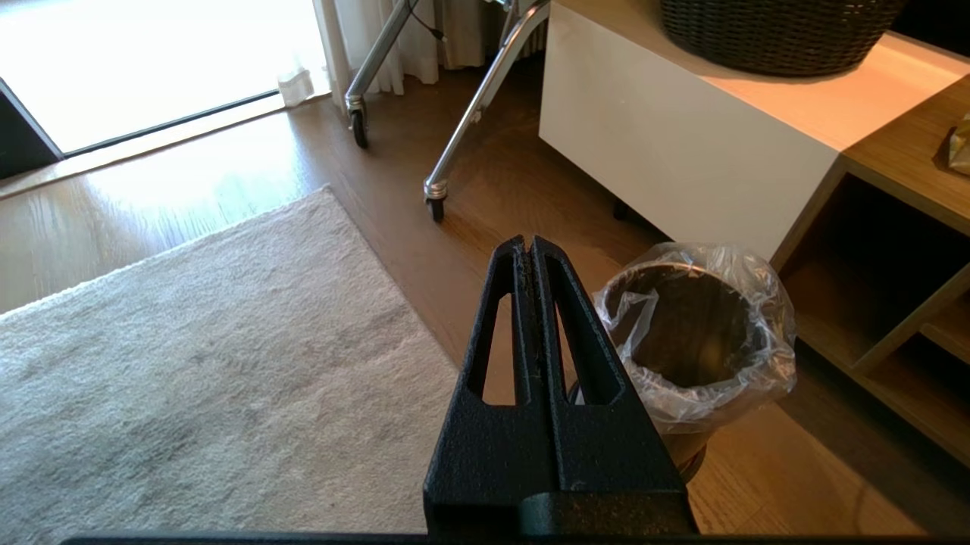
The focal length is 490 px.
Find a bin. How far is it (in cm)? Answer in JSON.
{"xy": [694, 332], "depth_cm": 69.1}
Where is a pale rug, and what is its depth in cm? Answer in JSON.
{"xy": [212, 364], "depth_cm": 90.3}
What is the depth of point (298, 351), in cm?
91.9
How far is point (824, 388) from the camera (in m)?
0.87
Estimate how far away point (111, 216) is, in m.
1.17
